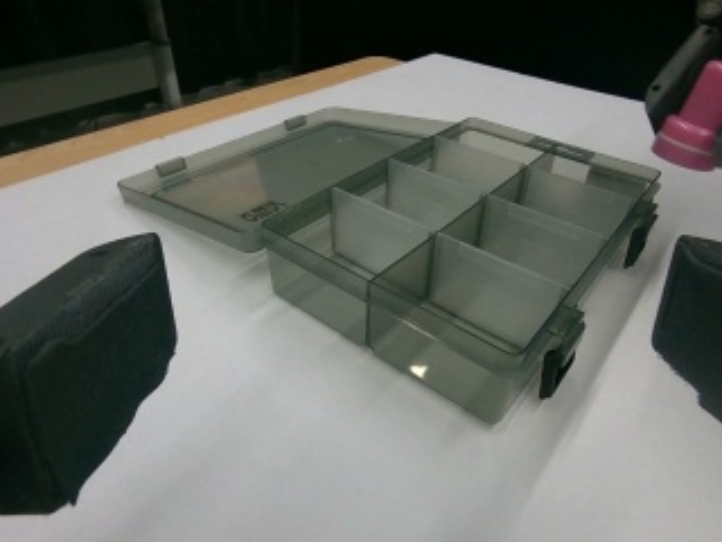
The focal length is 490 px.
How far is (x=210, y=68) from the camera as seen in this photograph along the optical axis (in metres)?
2.299

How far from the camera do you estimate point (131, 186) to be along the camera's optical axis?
1.068 ft

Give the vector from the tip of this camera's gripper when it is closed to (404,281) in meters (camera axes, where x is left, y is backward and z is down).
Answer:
(-0.006, -0.105, 0.002)

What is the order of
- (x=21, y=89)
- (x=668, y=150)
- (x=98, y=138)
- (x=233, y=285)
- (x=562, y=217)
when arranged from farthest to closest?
(x=21, y=89) > (x=98, y=138) > (x=562, y=217) > (x=233, y=285) > (x=668, y=150)

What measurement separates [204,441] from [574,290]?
15.2cm

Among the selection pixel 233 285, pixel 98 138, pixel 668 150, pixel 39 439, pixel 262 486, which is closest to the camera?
pixel 39 439

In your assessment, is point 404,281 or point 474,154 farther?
point 474,154

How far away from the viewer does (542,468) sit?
176 mm

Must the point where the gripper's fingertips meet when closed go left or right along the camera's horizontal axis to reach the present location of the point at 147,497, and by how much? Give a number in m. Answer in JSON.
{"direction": "left", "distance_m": 0.085}

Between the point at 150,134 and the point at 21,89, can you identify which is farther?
the point at 21,89

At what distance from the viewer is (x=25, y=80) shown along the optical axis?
1459 millimetres

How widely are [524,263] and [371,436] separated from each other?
0.124 m

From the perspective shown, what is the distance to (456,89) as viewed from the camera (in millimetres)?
528

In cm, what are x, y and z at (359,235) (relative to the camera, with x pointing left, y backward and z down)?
(0.0, -25.4, -1.8)

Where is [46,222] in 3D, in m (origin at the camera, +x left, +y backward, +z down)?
(0.186, -0.296, -0.029)

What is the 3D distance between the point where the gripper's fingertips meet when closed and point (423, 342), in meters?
0.084

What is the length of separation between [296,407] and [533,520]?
0.095m

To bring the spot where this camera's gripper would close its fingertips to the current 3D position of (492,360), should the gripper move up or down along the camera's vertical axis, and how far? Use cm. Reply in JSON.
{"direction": "down", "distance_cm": 2.8}

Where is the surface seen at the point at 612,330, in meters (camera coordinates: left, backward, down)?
(-0.123, -0.234, 0.029)

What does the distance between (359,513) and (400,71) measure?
0.522 metres

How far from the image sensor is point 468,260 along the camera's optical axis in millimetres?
216

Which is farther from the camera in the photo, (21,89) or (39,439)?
(21,89)

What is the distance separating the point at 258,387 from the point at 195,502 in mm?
51

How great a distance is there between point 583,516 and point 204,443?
0.136 metres

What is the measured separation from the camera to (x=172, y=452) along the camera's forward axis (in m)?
0.179

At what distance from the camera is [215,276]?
0.261m

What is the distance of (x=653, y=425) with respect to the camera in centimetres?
19.1
